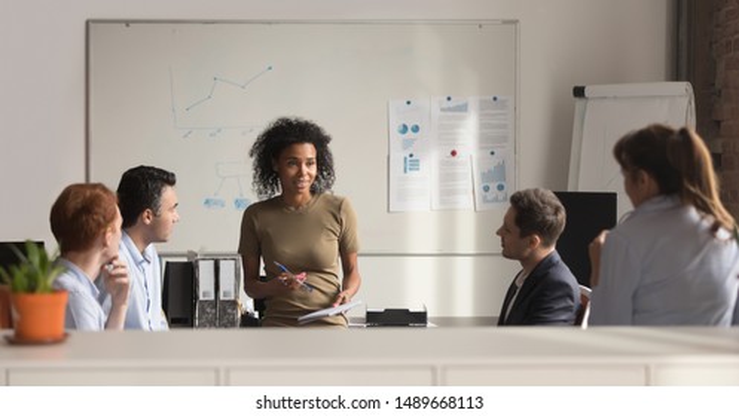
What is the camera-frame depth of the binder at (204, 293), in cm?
406.6
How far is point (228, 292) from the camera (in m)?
4.086
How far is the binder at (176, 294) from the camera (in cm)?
410.2
